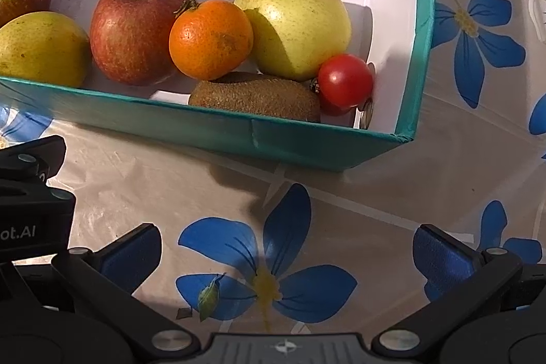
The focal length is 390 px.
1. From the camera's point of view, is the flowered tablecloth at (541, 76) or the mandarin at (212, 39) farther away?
the flowered tablecloth
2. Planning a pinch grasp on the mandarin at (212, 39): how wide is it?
0.040 m
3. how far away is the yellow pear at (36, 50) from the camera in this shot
0.169 m
